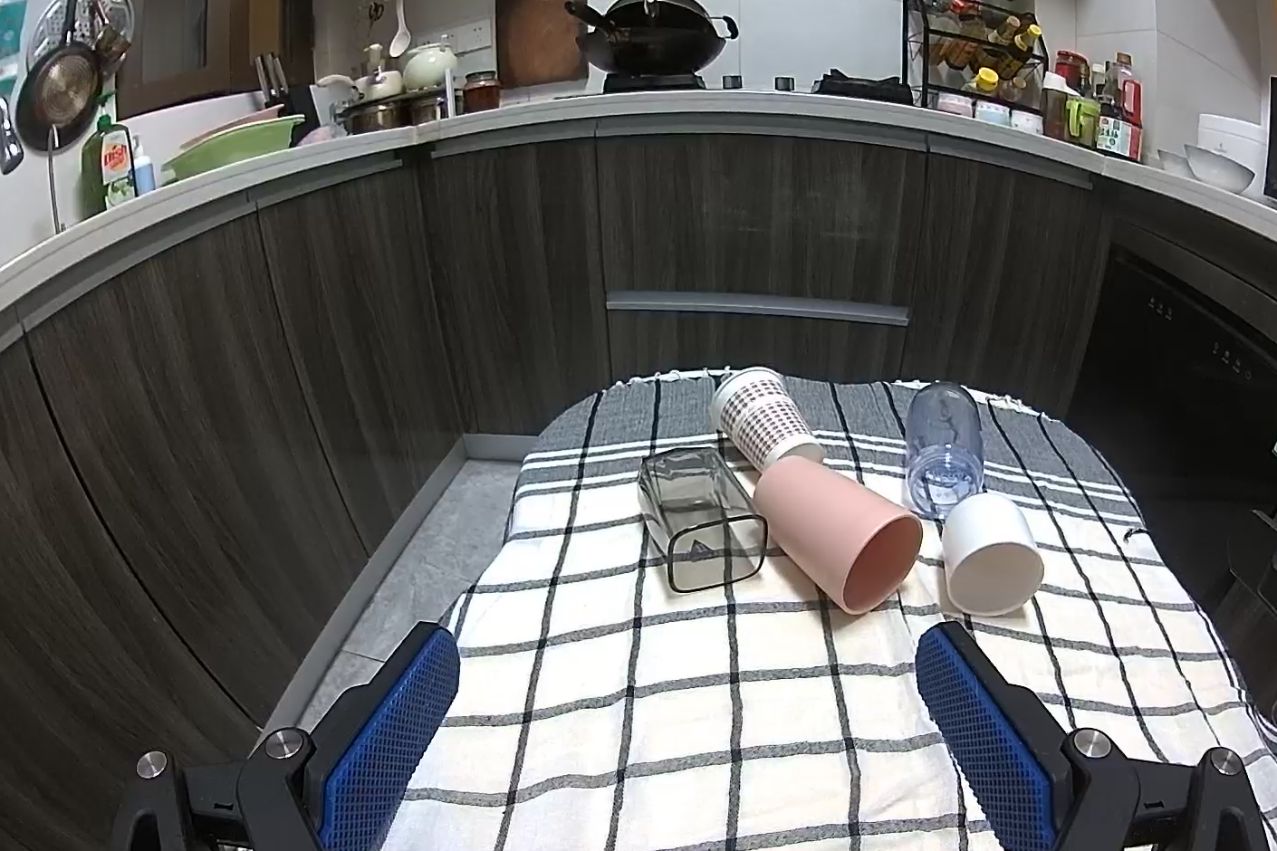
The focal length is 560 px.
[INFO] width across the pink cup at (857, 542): 65mm
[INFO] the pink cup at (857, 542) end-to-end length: 119mm
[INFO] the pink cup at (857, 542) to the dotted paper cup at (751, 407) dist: 179mm
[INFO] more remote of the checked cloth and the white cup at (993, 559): the white cup
